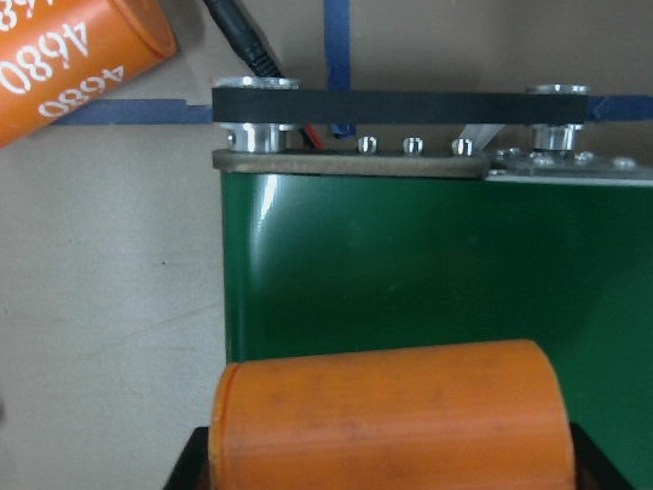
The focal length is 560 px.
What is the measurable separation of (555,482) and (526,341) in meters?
0.036

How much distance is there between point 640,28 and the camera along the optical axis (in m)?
0.218

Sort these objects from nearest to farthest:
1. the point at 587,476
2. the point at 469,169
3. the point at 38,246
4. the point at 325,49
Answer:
the point at 587,476, the point at 469,169, the point at 325,49, the point at 38,246

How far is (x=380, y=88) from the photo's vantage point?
0.226 metres

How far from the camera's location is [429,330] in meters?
0.176

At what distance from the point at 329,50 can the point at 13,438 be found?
23.3cm

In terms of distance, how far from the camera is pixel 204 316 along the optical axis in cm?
25.4

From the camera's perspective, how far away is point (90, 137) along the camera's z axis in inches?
9.25

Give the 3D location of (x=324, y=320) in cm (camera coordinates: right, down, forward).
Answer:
(-0.1, 2.3, 17.5)

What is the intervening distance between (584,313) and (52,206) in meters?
0.213

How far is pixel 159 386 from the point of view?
0.863 feet

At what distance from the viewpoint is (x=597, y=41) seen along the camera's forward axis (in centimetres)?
21.9

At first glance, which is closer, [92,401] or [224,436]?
[224,436]

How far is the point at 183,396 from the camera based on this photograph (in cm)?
26.4

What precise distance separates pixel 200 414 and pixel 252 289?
11.9 centimetres

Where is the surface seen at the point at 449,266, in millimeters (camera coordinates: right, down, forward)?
(37, 7, 170)

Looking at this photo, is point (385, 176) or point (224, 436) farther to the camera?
point (385, 176)

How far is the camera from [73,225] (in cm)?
24.5

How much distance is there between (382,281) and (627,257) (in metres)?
0.074

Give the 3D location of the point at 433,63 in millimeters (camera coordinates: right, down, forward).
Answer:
(43, -73, 223)

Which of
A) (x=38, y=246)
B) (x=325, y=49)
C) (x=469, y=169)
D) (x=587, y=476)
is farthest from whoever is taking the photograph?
(x=38, y=246)

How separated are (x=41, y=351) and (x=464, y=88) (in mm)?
220

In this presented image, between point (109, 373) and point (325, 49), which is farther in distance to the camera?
point (109, 373)
